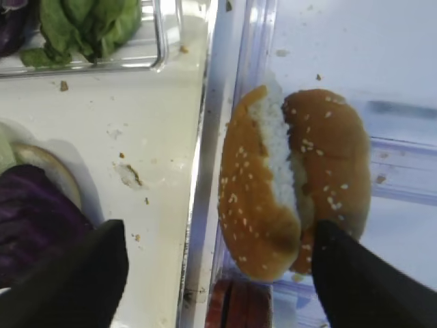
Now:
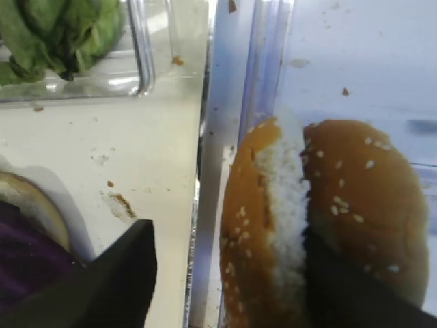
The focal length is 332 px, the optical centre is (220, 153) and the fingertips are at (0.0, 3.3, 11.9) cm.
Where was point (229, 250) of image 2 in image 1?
[231, 183]
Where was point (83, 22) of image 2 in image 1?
[109, 16]
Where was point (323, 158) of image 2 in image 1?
[296, 114]
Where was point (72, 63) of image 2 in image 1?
[97, 48]
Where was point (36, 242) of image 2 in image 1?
[57, 201]
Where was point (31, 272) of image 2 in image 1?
[51, 227]
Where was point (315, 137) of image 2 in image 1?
[290, 101]
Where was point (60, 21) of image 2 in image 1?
[90, 14]
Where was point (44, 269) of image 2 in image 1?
[62, 225]
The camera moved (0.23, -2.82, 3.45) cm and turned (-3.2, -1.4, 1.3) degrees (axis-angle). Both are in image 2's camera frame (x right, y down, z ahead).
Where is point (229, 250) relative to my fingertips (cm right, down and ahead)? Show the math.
Same point in image 1: (231, 183)
Lens distortion: small
With the camera's turn undone = (231, 183) rotated by (3.2, 1.4, -1.3) degrees = (240, 164)
Disparity in y = 164 - 250 = -86 px
Pixels from centre = 164 - 153 = 11 px
Depth = (focal length · move down - pixels from centre · move ahead) / disparity = (332 · (-2.82) - 11 · 3.45) / (-86) = (-936.24 - 37.95) / (-86) = -974.19 / (-86) = 11.3 cm
Right of the camera = (x - centre x) · depth / focal length = (229 - 220) · 11.3 / 332 = 0.3 cm
Down from the camera = (y - centre y) · depth / focal length = (250 - 153) · 11.3 / 332 = 3.3 cm
Offset = (right, down, depth) - fingertips = (0.3, 3.3, 11.3) - (0.0, 3.3, 11.9) = (0.3, 0.0, -0.6) cm
Between the fingers? yes
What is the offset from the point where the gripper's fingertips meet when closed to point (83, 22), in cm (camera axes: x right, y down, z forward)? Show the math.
Same point in image 1: (109, 16)
Lens distortion: small
With the camera's turn undone = (109, 16) rotated by (3.2, 1.4, -1.3) degrees = (112, -2)
Disparity in x = 112 - 83 = 29 px
Pixels from centre = 112 - 220 = -108 px
Depth = (focal length · move right - pixels from centre · move ahead) / disparity = (332 · 0.23 - (-108) · 3.45) / 29 = (76.36 - (-372.6)) / 29 = 448.96 / 29 = 15.5 cm
Right of the camera ≈ -6.3 cm
Down from the camera ≈ -6.0 cm
Offset = (right, down, depth) - fingertips = (-6.3, -6.0, 15.5) - (0.0, 3.3, 11.9) = (-6.3, -9.3, 3.6) cm
Between the fingers? no
